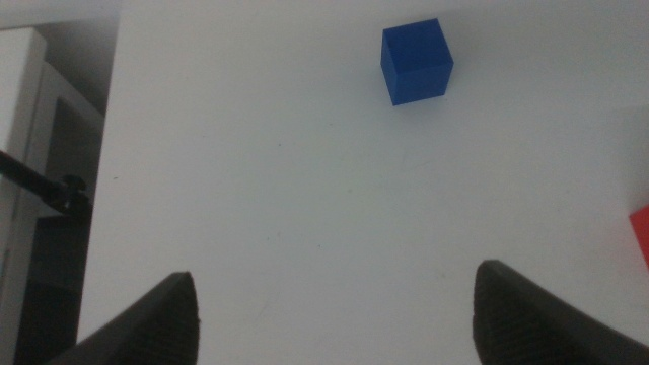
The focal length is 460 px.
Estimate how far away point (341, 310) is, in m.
0.369
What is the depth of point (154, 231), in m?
0.409
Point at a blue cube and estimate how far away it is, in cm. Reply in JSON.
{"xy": [416, 54], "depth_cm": 40.1}
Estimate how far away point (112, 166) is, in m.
0.437
